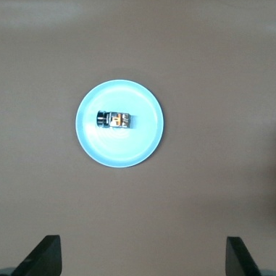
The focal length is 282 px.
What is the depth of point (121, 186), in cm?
61.1
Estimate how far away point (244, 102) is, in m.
0.61
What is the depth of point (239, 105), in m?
0.61
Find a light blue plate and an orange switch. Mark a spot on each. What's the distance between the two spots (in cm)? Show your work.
Light blue plate: at (120, 152), depth ≈ 60.8 cm
Orange switch: at (116, 120), depth ≈ 57.4 cm
Difference across the image ≈ 6.6 cm
Depth difference = 60.8 - 57.4 = 3.4 cm
Total distance = sqrt(difference across the image^2 + depth difference^2) = sqrt(6.6^2 + 3.4^2) = 7.4 cm
